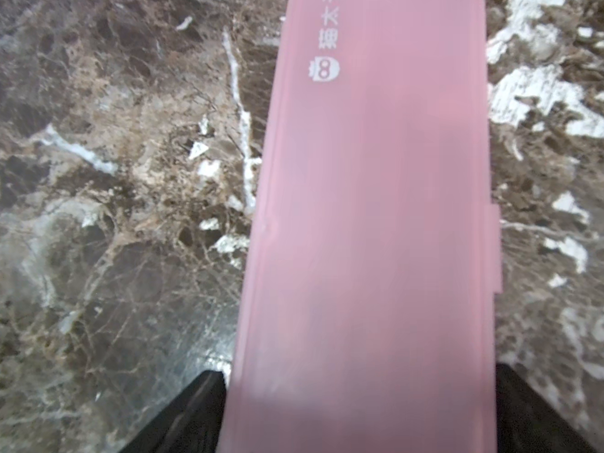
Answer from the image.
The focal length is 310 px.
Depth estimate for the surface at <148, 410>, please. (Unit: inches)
4.6in

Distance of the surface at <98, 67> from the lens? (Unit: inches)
6.0in

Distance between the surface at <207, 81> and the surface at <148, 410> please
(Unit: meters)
0.120m

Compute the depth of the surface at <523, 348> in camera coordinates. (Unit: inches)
3.6in

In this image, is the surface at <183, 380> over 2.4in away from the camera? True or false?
true

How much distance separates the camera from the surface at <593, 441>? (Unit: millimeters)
82mm

